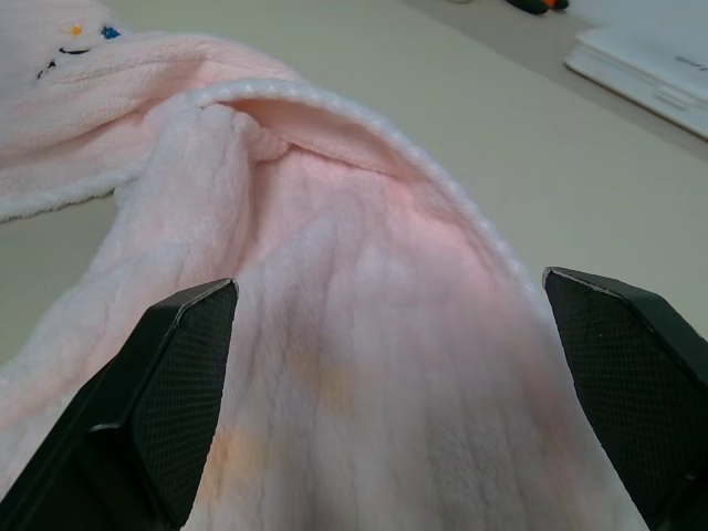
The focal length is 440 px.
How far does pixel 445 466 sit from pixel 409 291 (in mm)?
63

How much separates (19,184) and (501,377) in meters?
0.203

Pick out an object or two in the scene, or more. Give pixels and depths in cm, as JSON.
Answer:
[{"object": "fabric", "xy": [355, 332], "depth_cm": 14.8}]

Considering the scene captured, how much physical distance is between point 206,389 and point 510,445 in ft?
0.295

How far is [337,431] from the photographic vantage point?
125 mm

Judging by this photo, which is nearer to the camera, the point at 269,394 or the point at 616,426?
the point at 616,426

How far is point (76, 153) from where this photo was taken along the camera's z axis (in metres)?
0.192

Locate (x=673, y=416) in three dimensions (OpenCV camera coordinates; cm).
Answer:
(4.8, 2.2, 6.3)

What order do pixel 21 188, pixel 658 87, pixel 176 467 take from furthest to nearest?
pixel 658 87 → pixel 21 188 → pixel 176 467

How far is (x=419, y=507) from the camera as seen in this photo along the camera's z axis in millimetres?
114

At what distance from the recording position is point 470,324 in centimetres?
15.6

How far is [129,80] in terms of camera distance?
192 mm

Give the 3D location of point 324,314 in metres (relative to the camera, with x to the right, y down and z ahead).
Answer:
(-0.008, 0.017, 0.149)

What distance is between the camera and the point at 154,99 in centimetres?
20.1

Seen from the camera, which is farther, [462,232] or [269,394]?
[462,232]

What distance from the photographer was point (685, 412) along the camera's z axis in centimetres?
6.1

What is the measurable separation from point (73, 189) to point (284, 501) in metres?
0.149

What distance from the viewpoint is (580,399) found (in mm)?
88
